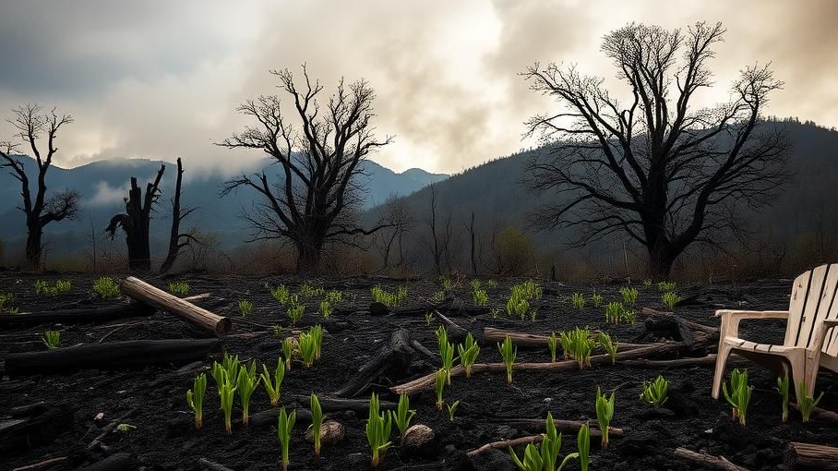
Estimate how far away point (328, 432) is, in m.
2.824
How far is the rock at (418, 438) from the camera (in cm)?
268.0
